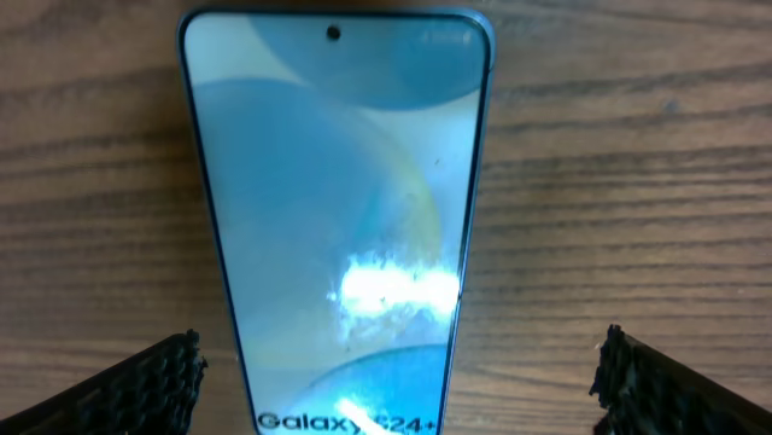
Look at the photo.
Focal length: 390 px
Query: hmm, the phone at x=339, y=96... left of my hand or right? Reply in plain English.
Result: The phone is positioned to the gripper's left.
Query: From the fingertips, how far forward (along the gripper axis) is the phone? Reply in plain English.
Result: Depth-wise, along the approach, the phone lies in front of the fingers by 1.1 in.
Query: The phone relative to the end effector axis, up/down, as seen from the wrist camera? Reply in plain English.
Result: For the arm to point straight at the phone, its up/down shift in the gripper's own frame is 2.2 in up.
